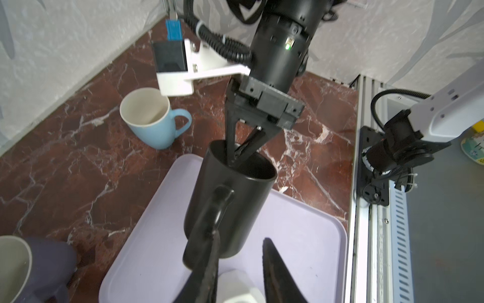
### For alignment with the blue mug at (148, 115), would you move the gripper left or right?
Left.

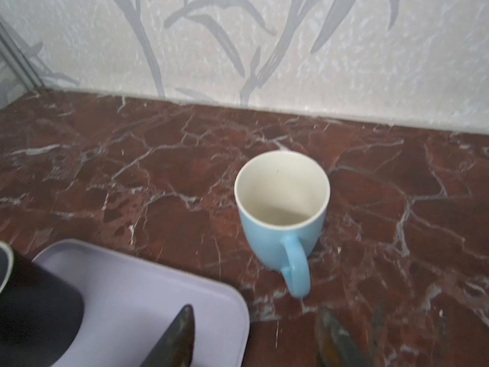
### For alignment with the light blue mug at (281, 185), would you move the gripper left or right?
Right.

